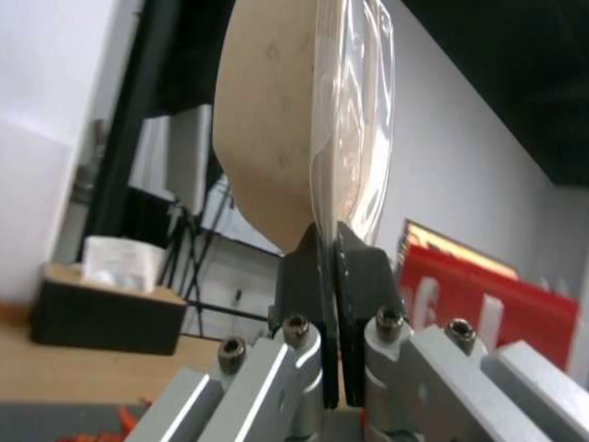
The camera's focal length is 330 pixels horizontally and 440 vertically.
Operator: Does the camera see point x=509, y=184 at a greater distance than point x=7, y=128? Answer yes or no.
Robot: yes
Operator: How far do you reckon point x=299, y=135 is from point x=144, y=257? In cm, please.
Robot: 56.1 centimetres
Operator: depth from camera for point x=144, y=257
In cm, please.
Robot: 62.0 centimetres
Operator: Find the depth of point x=299, y=135. In cm, please.
Robot: 14.1 centimetres
Operator: By what amount is point x=439, y=55 deeper than point x=302, y=78? In cm, please.
Robot: 357.8 centimetres
